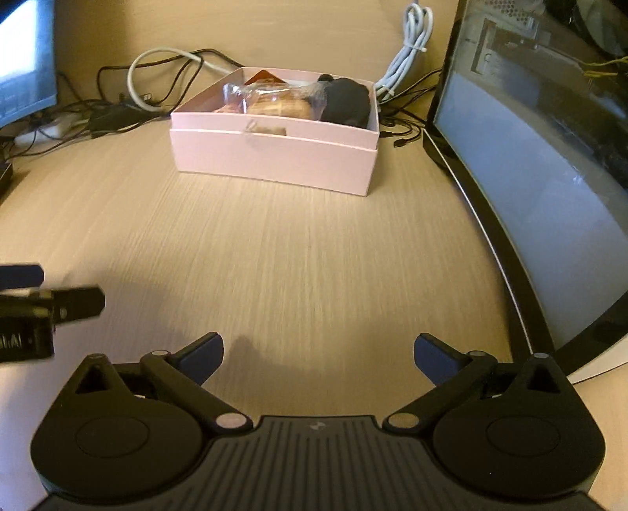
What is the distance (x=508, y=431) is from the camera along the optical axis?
44mm

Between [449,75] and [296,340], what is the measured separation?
1.167 feet

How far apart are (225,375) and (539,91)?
11.95 inches

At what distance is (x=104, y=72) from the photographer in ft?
1.061

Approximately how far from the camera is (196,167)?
26.7 cm

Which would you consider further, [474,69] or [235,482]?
[474,69]

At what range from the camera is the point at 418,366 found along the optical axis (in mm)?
123

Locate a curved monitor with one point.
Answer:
[530,164]

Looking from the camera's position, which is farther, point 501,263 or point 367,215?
point 367,215

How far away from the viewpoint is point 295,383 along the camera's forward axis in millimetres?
158

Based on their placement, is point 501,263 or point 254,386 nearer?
point 254,386

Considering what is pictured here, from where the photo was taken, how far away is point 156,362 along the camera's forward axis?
76mm

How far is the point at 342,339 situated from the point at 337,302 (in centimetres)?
2.8

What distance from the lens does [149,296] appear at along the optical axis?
18.0 cm

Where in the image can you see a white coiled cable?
[408, 51]

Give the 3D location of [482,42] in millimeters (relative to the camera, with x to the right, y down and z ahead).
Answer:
(214, -285, 252)

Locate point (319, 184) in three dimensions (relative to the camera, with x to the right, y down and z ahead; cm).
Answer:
(0.2, -7.4, 26.8)

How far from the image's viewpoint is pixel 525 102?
170mm

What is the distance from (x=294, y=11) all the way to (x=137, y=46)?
0.838 ft
